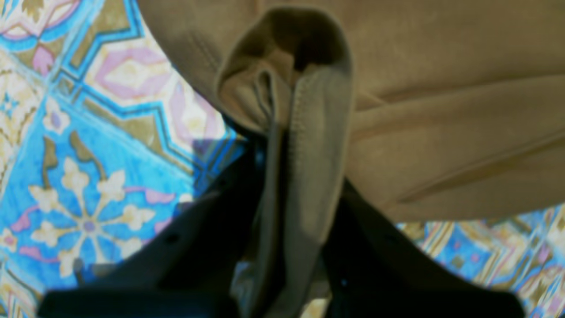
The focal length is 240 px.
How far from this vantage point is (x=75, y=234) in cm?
11.1

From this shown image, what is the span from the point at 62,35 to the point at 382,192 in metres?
0.159

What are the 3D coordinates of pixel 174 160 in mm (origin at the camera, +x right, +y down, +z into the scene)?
(-51, 0, 108)

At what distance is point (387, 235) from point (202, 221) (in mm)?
52

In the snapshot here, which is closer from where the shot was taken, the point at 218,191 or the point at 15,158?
the point at 218,191

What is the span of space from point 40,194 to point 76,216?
0.060 feet

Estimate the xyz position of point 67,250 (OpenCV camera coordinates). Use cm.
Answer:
(-10.5, 4.2, 11.2)

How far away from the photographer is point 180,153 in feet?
0.355

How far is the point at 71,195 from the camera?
108 mm

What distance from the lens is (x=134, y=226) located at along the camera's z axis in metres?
0.112

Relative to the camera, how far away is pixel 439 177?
0.122 metres

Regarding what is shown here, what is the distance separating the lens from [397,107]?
11.4 cm

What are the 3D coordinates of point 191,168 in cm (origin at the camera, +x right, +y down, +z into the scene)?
(-4.4, 0.3, 11.0)

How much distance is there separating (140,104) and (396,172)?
0.409 ft

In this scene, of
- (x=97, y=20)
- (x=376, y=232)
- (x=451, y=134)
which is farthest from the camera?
(x=451, y=134)

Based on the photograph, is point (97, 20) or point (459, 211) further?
point (459, 211)

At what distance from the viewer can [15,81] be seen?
9.8 cm

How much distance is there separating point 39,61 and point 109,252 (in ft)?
0.290

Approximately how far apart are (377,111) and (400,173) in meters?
0.035

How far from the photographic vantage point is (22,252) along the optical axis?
111 mm

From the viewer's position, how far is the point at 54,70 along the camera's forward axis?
0.098 meters

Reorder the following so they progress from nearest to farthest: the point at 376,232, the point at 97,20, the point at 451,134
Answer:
the point at 376,232, the point at 97,20, the point at 451,134
